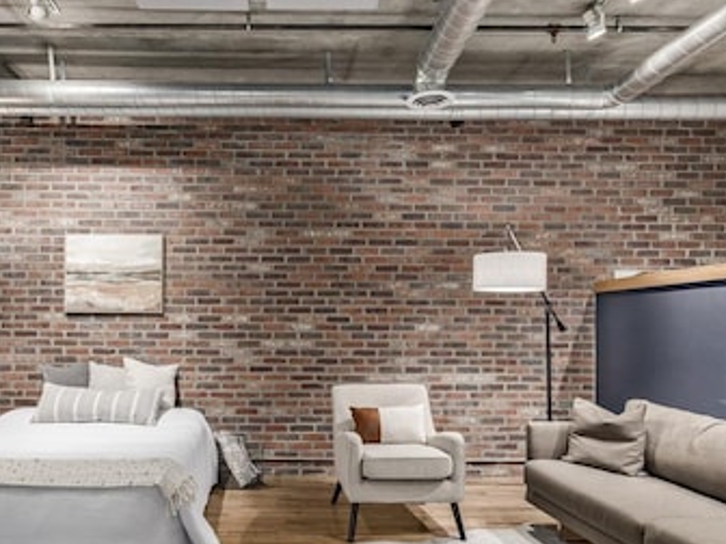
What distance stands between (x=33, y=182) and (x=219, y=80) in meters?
1.78

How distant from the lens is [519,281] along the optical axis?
5245mm

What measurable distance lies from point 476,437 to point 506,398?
420 mm

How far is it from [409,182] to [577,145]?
1457mm

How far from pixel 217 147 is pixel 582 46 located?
285cm

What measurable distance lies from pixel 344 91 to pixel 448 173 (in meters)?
1.50

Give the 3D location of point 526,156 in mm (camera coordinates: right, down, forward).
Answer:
(1348, -961, 6319)

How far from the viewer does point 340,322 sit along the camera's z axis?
19.7 feet

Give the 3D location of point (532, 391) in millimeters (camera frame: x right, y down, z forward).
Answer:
(1417, 1031, 6214)

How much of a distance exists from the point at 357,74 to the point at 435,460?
310 centimetres

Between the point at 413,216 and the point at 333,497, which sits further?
the point at 413,216

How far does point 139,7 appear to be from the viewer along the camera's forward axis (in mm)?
4295

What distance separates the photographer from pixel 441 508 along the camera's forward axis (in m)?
4.97

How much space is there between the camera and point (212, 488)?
5325 millimetres

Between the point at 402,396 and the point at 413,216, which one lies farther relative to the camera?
the point at 413,216

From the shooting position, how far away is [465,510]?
4.97 meters

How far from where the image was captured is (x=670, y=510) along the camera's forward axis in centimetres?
345

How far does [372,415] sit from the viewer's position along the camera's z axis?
4.72 meters

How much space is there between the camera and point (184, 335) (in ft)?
19.0

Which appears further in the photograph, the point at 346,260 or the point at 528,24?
the point at 346,260

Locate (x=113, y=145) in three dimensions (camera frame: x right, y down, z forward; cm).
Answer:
(-209, -105, 580)
